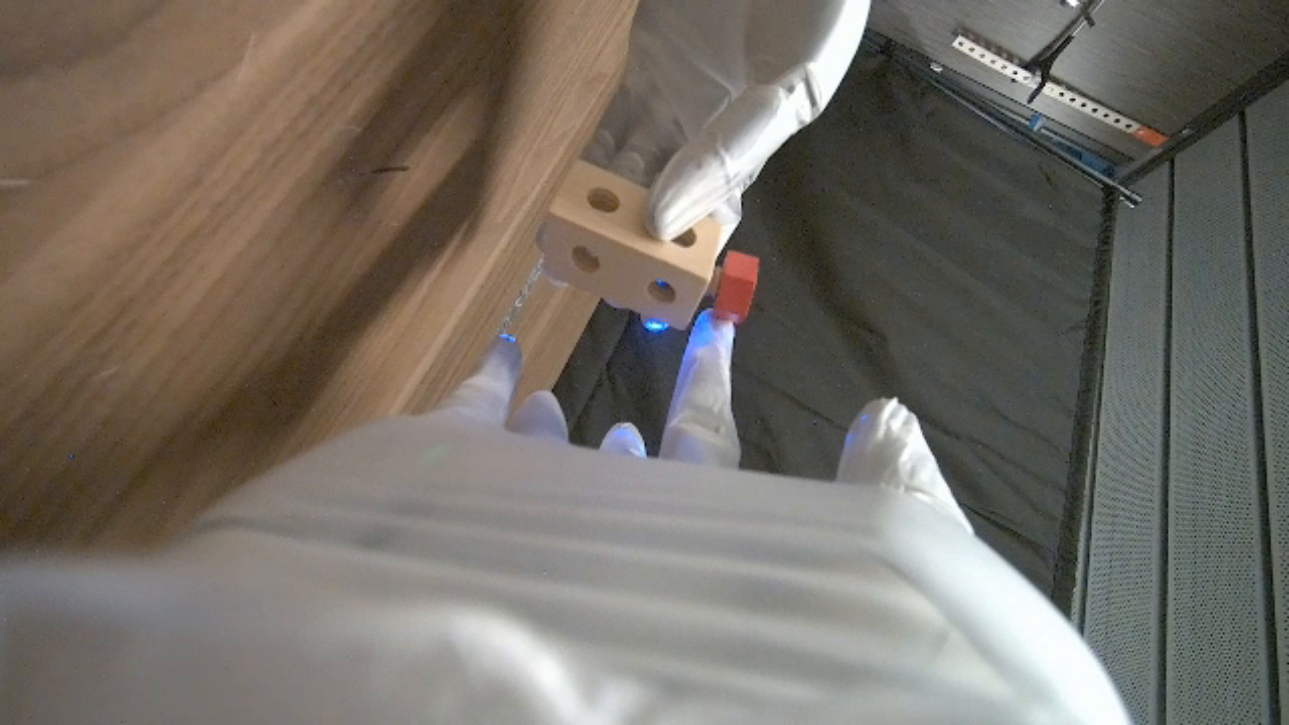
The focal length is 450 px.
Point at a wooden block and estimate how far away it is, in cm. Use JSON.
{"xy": [647, 272], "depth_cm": 14.3}
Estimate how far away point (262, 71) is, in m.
0.133
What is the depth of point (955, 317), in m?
0.779
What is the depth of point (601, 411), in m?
0.639
